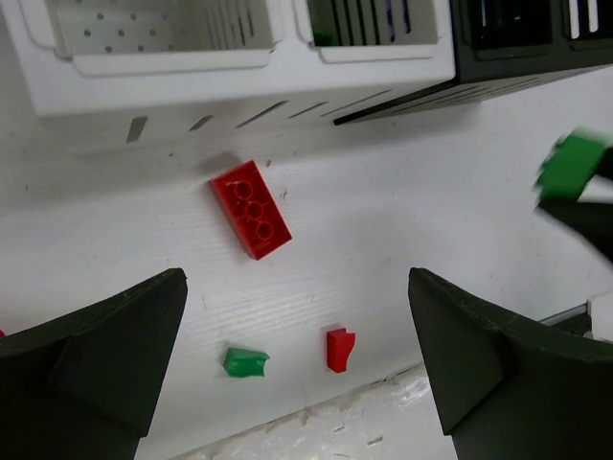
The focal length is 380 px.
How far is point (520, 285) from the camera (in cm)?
44.5
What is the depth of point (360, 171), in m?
0.33
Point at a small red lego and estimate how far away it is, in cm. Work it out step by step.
Pixel: (241, 191)
Opposite edges: (231, 171), (272, 250)
Apparent size = sqrt((272 - 231)**2 + (250 - 171)**2) = 89 px
Physical size ~ 6.3 cm
Depth = focal length * physical size / apparent size = 380 * 6.3 / 89 = 26.9 cm
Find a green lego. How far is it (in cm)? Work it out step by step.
Pixel: (243, 363)
Opposite edges: (225, 361), (263, 367)
Apparent size = sqrt((263 - 225)**2 + (367 - 361)**2) = 38 px
Physical size ~ 3.0 cm
Depth = focal length * physical size / apparent size = 380 * 3.0 / 38 = 30.0 cm
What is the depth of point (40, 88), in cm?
11.5
